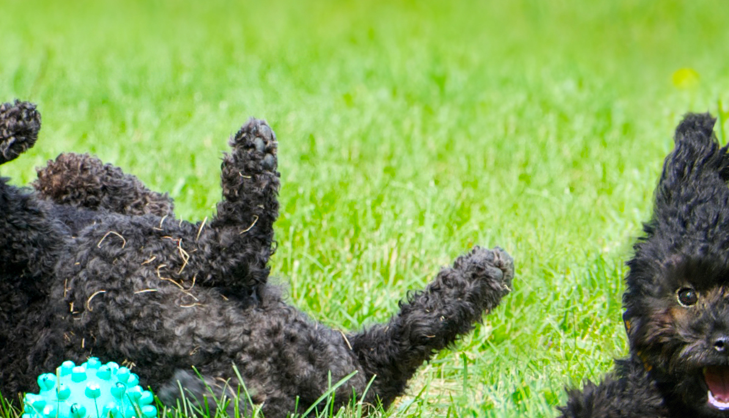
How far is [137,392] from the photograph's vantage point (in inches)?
188

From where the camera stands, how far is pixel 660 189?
4058 mm

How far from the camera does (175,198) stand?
6.77 metres

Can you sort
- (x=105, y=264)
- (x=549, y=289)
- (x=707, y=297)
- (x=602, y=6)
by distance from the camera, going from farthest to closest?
(x=602, y=6), (x=549, y=289), (x=105, y=264), (x=707, y=297)

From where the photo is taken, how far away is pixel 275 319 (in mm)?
4933

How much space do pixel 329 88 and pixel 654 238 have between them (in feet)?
16.3

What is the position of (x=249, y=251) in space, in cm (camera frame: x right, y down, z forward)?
(-35, 13, 488)

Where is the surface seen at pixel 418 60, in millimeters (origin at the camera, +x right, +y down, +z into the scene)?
(317, -870, 9382)

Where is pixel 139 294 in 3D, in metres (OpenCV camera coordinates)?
(-0.68, 0.26, 4.79)

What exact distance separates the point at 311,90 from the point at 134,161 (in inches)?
64.6

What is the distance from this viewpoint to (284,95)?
28.1 feet

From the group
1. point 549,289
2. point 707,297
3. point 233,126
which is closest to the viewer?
point 707,297

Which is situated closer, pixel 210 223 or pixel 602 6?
pixel 210 223

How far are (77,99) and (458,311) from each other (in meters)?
4.16

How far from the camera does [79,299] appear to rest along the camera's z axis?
4.89 metres

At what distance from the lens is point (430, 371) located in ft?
18.1

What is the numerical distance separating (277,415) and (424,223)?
1903mm

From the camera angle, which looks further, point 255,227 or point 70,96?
point 70,96

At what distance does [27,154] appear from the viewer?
7.56 meters

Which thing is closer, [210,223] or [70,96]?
[210,223]

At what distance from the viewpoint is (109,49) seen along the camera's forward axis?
990 centimetres

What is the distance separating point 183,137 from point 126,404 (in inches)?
126

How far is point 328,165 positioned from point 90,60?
8.87 ft
